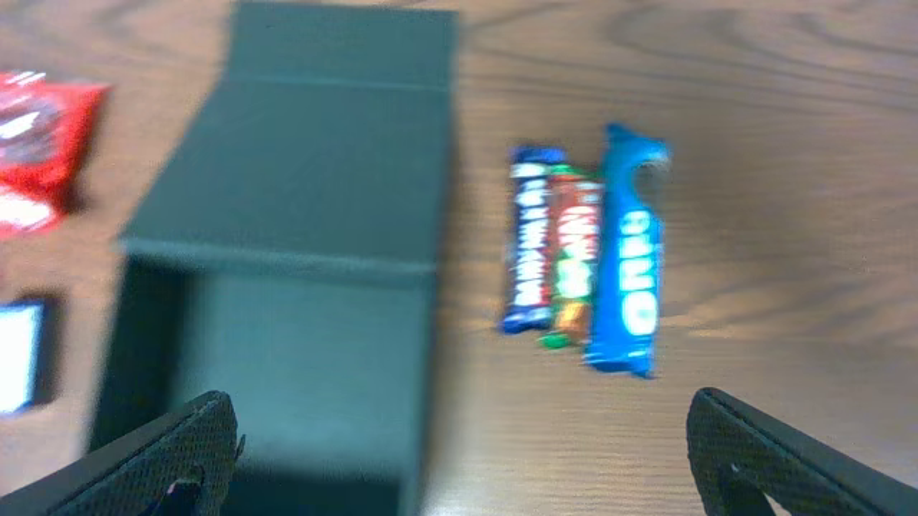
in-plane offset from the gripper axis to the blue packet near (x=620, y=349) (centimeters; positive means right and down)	(11.4, 12.3)
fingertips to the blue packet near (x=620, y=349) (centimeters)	25.9
